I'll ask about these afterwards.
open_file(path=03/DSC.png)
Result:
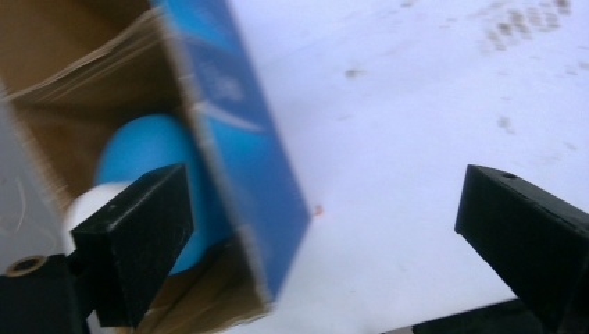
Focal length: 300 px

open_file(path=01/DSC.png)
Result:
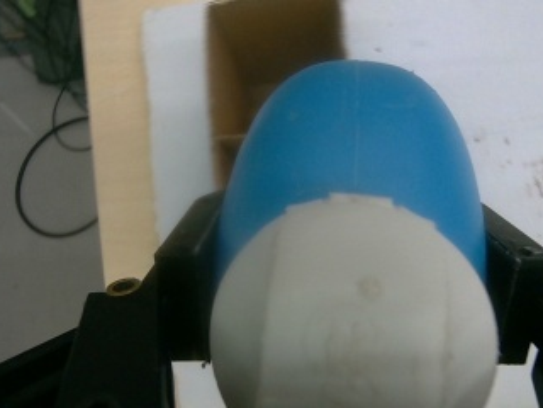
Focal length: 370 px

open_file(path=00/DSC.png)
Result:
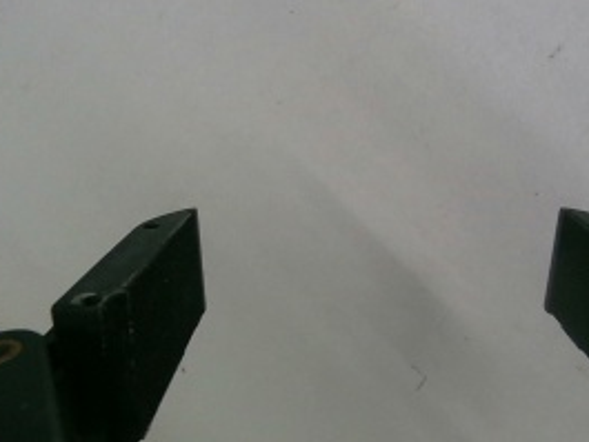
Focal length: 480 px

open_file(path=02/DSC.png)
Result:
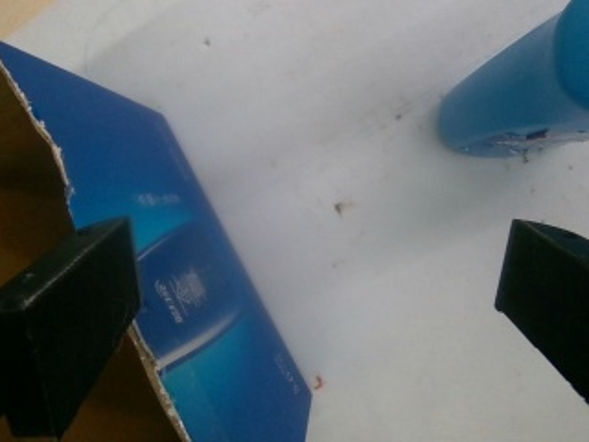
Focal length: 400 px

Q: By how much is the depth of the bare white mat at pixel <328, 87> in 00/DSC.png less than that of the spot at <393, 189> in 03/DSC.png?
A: 0.103 m.
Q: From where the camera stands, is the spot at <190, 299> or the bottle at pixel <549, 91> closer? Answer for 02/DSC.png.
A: The bottle at pixel <549, 91>.
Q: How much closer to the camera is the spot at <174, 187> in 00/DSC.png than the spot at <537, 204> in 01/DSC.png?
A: 0.182 m.
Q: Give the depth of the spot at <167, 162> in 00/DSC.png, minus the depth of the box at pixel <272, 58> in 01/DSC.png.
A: -0.168 m.
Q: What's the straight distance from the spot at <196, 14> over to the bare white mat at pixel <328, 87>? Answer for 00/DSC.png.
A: 0.065 m.
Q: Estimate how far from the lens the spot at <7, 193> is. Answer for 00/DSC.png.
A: 0.209 m.
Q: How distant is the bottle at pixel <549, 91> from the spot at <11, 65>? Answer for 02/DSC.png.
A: 0.198 m.
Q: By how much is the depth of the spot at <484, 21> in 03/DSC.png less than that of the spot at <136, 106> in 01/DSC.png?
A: 0.207 m.
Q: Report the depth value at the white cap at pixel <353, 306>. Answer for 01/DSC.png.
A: 0.052 m.
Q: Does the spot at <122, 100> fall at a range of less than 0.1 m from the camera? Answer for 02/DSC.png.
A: No.
